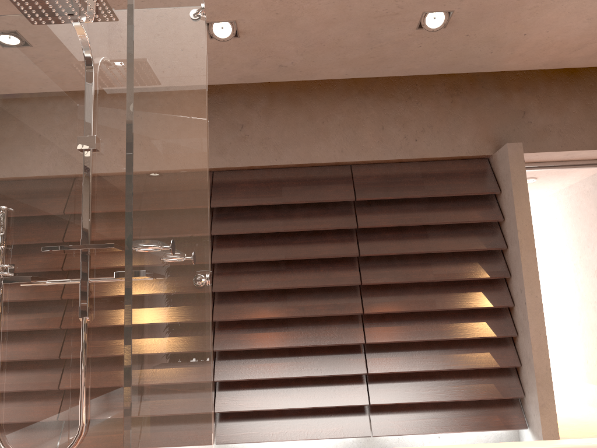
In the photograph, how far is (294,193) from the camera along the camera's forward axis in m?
3.52

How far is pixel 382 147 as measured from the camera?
3.63 m

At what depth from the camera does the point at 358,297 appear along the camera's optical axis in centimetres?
343

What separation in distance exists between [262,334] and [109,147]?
5.92 ft

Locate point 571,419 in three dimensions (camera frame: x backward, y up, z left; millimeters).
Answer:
(-3583, -1352, -1889)

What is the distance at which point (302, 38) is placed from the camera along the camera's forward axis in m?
2.92

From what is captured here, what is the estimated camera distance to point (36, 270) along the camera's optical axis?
74.2 inches

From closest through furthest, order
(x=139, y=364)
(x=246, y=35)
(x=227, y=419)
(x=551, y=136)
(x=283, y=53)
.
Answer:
1. (x=139, y=364)
2. (x=246, y=35)
3. (x=283, y=53)
4. (x=227, y=419)
5. (x=551, y=136)

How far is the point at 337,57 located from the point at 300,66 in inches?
9.5

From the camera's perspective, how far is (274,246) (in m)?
3.48

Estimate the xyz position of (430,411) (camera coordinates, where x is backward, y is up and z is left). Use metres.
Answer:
(-3.31, -1.20, -0.85)

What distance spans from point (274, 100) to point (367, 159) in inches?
30.8

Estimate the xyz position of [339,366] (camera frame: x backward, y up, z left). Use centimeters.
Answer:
(-332, -92, -26)

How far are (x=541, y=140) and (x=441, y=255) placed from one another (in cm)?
109

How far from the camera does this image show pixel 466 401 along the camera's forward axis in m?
3.35

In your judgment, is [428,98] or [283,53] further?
[428,98]

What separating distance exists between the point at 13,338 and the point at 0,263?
271 mm

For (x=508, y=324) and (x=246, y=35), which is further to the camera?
(x=508, y=324)

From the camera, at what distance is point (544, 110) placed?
367 cm

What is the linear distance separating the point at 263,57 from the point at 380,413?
2.34m

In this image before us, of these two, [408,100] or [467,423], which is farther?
[408,100]

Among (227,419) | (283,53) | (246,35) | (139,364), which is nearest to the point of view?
(139,364)

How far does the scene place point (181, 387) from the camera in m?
1.35
